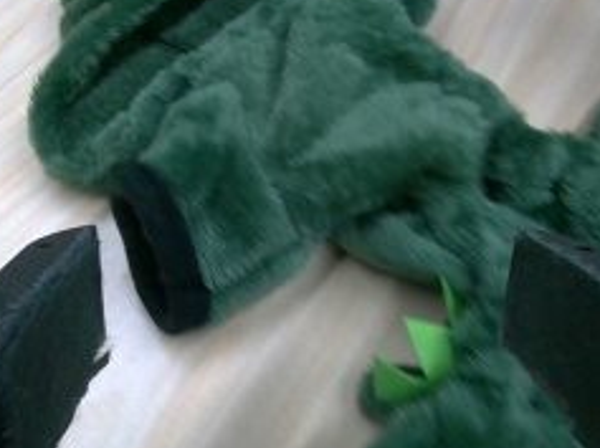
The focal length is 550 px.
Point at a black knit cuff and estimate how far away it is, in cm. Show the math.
Position in the image: (160, 251)
Opposite edges: (131, 165), (186, 331)
Size in the image = √((186 − 131)² + (331 − 165)²) = 175 px
Actual size ≈ 5.0 cm
Depth = focal length × actual size ÷ size in the image = 550 × 5.0 ÷ 175 = 15.7 cm
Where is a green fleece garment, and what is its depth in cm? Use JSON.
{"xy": [254, 105], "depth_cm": 17.0}
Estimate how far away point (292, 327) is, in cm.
17.7
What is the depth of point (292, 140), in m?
0.161
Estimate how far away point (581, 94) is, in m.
0.236
